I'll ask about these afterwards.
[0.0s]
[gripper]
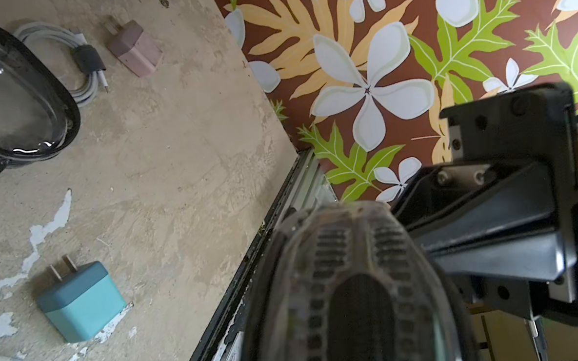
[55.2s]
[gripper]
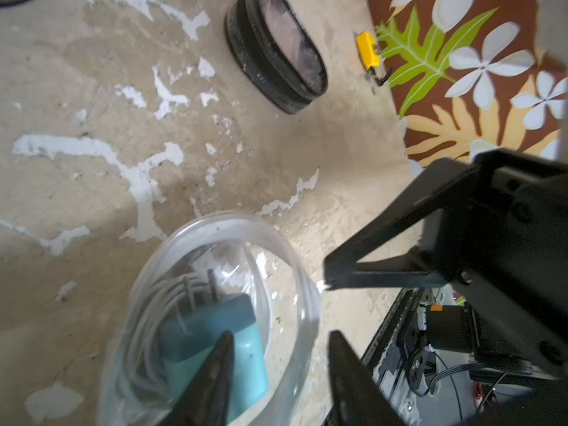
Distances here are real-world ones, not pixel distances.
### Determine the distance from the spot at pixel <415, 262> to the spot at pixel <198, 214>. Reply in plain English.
Measured point to point, the spot at pixel <415, 262> and the spot at pixel <198, 214> are 13.1 cm apart.

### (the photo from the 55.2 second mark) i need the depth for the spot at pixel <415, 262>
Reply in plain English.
The depth of the spot at pixel <415, 262> is 13.5 cm.

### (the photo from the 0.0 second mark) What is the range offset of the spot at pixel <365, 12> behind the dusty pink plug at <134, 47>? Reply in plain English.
Taking the dusty pink plug at <134, 47> as the reference, the spot at pixel <365, 12> is farther away by 20.0 cm.

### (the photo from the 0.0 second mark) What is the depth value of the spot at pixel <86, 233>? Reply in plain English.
Looking through the camera, the spot at pixel <86, 233> is about 33.8 cm away.

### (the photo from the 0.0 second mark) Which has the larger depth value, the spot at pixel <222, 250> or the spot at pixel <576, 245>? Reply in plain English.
Measured from the camera, the farther of the spot at pixel <222, 250> and the spot at pixel <576, 245> is the spot at pixel <222, 250>.

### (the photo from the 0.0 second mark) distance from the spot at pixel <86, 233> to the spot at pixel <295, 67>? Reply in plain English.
The actual distance between the spot at pixel <86, 233> and the spot at pixel <295, 67> is close to 50.3 cm.

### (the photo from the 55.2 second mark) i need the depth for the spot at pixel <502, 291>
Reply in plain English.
The image puts the spot at pixel <502, 291> at a depth of 11.0 cm.

